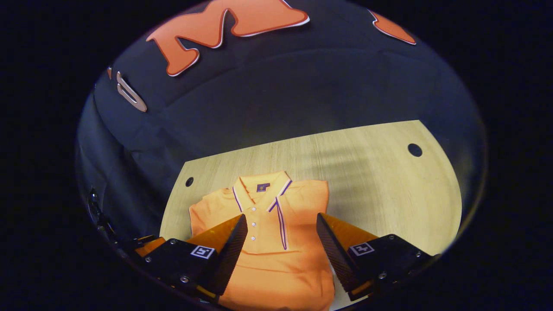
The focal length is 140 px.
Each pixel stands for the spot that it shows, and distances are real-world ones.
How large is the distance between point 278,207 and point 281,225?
0.05 meters

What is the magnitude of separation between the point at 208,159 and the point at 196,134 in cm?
14.8

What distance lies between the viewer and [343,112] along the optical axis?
0.34 m

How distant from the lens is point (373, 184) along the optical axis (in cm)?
25.9

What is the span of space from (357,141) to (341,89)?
0.18 meters

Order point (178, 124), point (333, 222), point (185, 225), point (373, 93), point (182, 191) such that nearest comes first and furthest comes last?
1. point (333, 222)
2. point (373, 93)
3. point (185, 225)
4. point (178, 124)
5. point (182, 191)

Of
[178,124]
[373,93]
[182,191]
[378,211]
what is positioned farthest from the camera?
[182,191]

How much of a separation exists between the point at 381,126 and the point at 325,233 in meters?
0.44

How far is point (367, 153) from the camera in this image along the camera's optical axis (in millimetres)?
319

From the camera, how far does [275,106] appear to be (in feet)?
1.10

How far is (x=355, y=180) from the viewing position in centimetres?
28.5

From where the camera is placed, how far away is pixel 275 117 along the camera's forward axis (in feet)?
1.22

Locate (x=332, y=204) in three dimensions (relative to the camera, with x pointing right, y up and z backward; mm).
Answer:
(118, -111, -269)

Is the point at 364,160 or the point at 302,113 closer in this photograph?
the point at 364,160

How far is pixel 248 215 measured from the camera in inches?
12.30

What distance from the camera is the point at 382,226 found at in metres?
0.19

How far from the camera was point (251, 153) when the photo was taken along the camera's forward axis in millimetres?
476

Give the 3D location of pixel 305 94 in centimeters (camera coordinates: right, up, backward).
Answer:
(6.7, 17.6, -29.6)

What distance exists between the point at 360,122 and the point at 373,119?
0.152 ft

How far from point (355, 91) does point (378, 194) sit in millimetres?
282

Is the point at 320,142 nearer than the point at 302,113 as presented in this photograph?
No

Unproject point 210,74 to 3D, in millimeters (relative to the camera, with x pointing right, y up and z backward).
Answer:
(-155, 222, -236)

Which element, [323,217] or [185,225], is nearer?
[323,217]
